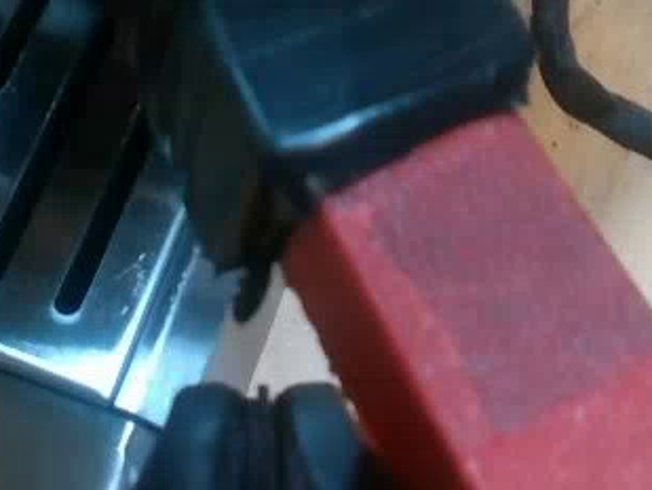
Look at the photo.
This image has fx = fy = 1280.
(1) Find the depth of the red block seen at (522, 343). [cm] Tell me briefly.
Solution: About 8.5 cm.
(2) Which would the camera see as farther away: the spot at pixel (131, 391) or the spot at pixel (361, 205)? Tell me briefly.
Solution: Probably the spot at pixel (131, 391).
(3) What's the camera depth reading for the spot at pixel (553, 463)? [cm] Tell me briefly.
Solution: Maybe 8.2 cm.
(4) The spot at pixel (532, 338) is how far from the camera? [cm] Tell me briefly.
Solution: It's about 8.5 cm away.
